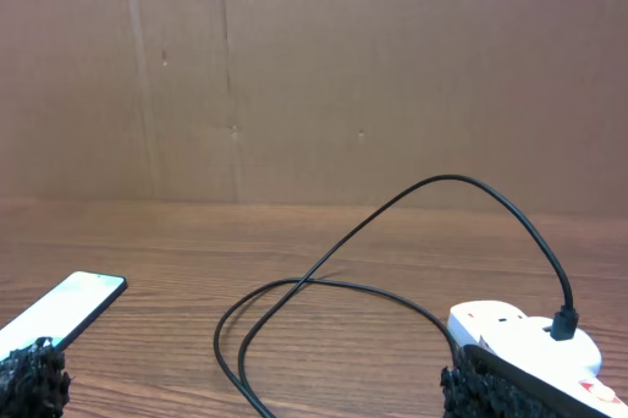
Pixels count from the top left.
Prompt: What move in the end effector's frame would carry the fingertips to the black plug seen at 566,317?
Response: 20.1 centimetres to the right, 9.7 centimetres down, 14.0 centimetres forward

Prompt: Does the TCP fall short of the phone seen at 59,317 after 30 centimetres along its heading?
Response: No

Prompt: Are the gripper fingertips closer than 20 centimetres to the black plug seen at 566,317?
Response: No

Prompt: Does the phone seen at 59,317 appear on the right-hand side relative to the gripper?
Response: No

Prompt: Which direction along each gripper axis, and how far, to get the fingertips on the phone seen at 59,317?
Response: 20.6 centimetres to the left, 18.4 centimetres down, 24.5 centimetres forward

